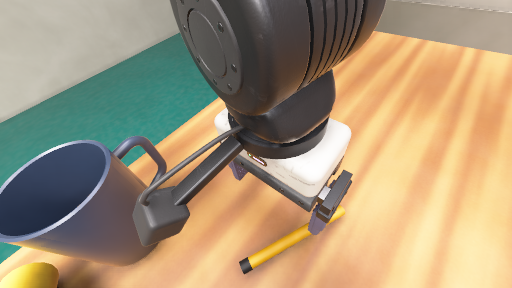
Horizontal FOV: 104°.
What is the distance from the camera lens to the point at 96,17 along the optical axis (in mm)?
1968

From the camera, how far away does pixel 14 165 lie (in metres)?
1.439

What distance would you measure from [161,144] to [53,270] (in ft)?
0.633

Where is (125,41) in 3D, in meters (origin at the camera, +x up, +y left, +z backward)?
(1.131, 1.440, -2.239)

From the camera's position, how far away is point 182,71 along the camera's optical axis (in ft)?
6.626

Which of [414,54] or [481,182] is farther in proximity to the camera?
[414,54]

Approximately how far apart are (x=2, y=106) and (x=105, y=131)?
1.068 meters

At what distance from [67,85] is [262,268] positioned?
2.711 m

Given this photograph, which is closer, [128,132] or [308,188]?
[308,188]

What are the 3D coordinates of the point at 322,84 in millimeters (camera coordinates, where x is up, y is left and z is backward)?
(34, -38, -116)

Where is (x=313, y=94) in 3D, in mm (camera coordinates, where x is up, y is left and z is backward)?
(28, -32, -113)

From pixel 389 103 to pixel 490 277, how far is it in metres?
0.251

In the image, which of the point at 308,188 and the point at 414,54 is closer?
the point at 308,188

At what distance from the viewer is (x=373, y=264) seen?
0.679 feet

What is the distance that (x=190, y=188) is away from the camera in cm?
12.2

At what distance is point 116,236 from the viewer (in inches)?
7.20

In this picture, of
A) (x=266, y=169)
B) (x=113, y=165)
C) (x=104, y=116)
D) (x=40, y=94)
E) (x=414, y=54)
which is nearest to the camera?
(x=266, y=169)

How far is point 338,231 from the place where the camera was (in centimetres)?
23.0

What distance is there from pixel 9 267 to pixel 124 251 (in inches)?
6.84

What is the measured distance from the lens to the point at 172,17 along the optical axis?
250.8 cm

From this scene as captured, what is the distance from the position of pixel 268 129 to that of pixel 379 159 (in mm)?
243

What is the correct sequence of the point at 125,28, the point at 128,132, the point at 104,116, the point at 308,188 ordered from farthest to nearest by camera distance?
1. the point at 125,28
2. the point at 104,116
3. the point at 128,132
4. the point at 308,188

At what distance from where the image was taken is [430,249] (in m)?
0.210
